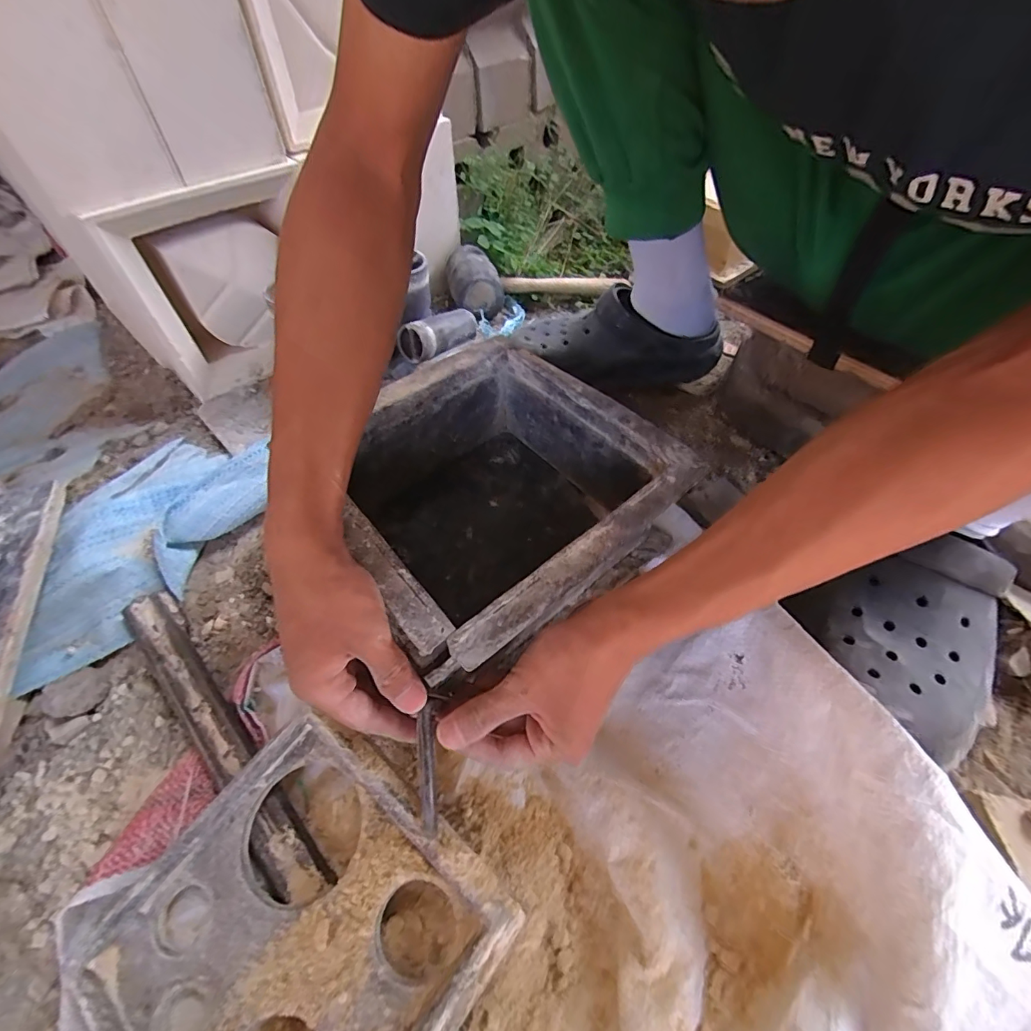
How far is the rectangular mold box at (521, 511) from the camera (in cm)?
40.5
